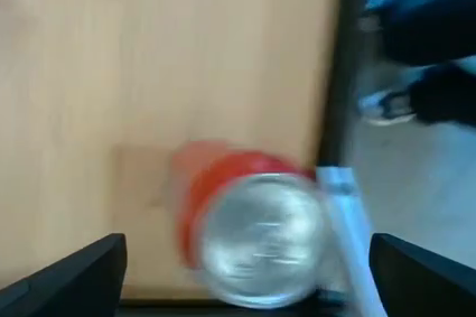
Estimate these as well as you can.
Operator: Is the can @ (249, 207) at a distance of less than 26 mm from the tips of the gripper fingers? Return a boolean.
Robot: false
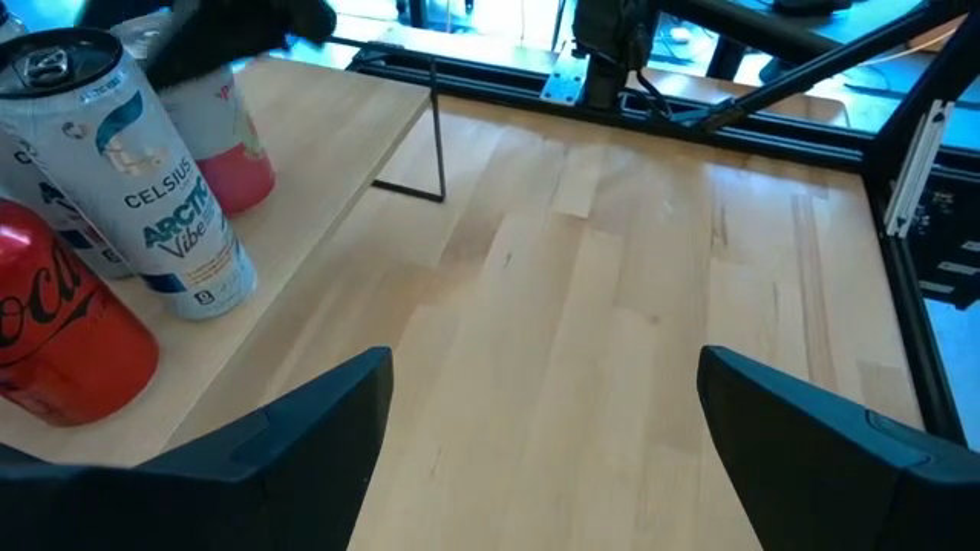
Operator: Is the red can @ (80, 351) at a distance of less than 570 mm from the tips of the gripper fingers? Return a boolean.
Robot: true
